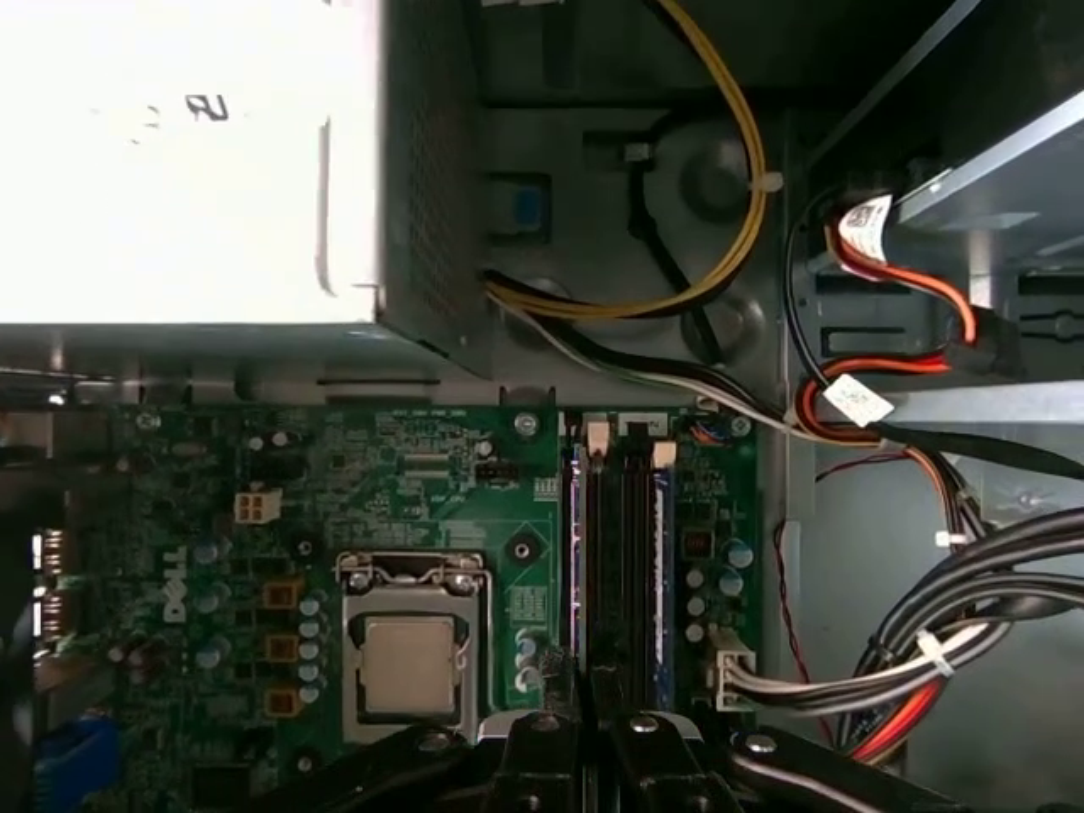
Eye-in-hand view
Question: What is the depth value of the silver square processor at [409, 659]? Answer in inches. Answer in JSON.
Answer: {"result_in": 8.9}

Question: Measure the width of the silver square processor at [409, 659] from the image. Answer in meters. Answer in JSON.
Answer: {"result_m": 0.031}

